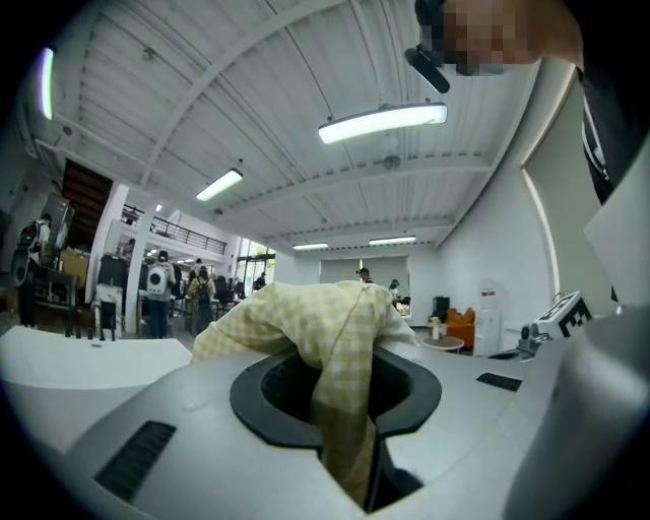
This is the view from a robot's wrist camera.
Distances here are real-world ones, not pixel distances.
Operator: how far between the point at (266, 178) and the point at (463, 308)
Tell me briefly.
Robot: Around 15.8 ft.
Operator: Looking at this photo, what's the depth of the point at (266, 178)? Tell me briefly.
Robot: I'd say 7.4 ft.
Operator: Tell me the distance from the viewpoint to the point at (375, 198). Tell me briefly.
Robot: Roughly 9.0 ft.
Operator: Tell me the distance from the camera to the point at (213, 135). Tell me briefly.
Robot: That's 4.4 ft.
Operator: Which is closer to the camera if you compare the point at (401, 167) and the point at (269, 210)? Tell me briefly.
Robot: The point at (401, 167), by the look of it.
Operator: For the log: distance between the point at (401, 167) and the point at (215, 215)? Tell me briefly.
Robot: They're about 12.7 ft apart.
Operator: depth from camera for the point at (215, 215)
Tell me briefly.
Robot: Looks like 10.0 ft.
